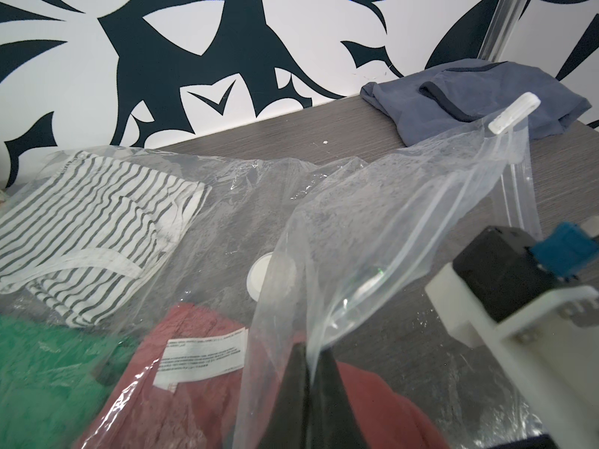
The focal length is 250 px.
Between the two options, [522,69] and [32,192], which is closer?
[32,192]

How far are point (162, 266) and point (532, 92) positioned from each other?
0.611 m

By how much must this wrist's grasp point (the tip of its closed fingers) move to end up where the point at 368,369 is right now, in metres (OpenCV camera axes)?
(0.061, 0.074, 0.131)

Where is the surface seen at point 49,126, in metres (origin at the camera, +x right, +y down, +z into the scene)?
(-0.409, -0.151, 0.413)

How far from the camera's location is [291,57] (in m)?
0.452

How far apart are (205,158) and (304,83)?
24.1cm

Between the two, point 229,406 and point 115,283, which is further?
point 115,283

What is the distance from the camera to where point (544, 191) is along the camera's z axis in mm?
321

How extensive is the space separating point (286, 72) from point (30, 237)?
0.456 metres

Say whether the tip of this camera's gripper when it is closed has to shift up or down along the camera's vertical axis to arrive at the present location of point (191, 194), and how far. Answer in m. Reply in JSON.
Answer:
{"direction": "up", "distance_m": 0.089}

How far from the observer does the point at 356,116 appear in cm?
47.8

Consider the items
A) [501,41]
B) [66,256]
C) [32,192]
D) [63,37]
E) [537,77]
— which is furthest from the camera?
[501,41]

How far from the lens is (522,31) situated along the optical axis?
1.711 ft

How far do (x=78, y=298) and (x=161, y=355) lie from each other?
0.142 metres

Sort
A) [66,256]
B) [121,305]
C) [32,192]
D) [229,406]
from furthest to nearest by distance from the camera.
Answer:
[32,192] → [66,256] → [121,305] → [229,406]

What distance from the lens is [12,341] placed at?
0.259 m

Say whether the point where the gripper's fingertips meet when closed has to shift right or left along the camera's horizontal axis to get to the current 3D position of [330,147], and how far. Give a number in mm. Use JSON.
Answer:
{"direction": "right", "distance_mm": 52}

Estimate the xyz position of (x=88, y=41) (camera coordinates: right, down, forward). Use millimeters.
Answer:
(-302, -245, 357)

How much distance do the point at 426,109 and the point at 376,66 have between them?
0.162m

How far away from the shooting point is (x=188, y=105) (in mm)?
453

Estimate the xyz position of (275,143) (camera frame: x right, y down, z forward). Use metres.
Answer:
(-0.042, -0.136, 0.446)

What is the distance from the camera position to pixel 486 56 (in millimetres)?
578

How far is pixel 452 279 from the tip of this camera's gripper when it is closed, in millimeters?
72

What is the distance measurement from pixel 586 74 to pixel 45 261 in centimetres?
90.6

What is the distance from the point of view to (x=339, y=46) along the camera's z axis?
466mm

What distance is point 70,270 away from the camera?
1.008 ft

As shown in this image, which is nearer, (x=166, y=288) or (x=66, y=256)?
(x=166, y=288)
